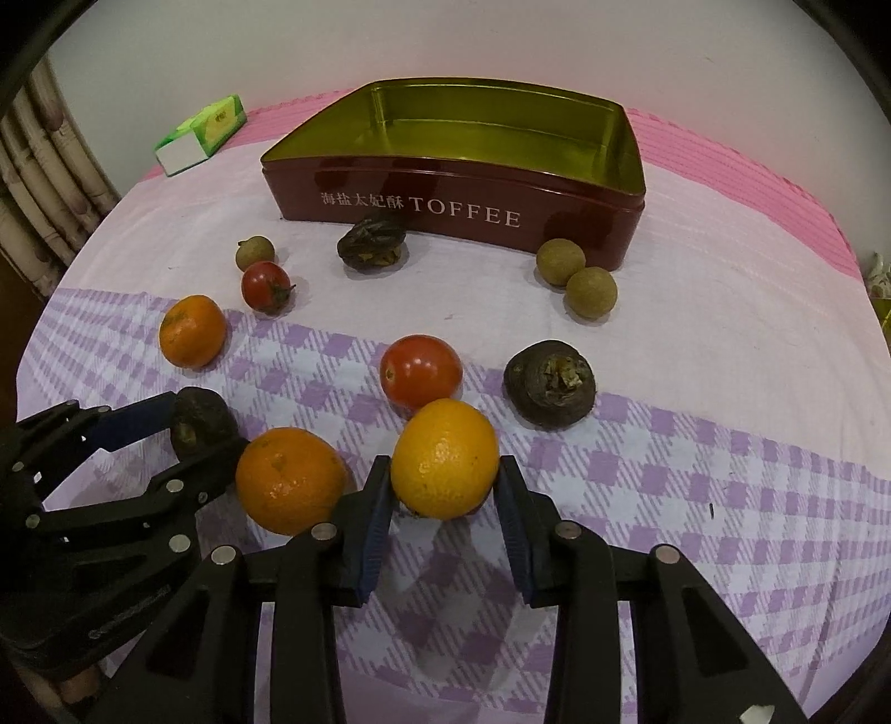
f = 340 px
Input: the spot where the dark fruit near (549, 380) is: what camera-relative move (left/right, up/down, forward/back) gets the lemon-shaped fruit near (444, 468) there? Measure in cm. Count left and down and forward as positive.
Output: [-3.9, -2.6, +2.3]
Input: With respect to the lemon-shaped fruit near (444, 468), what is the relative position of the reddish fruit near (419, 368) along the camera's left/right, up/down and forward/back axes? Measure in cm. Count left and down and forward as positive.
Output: [+0.9, -3.0, +2.2]
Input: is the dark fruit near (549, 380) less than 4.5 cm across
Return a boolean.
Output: True
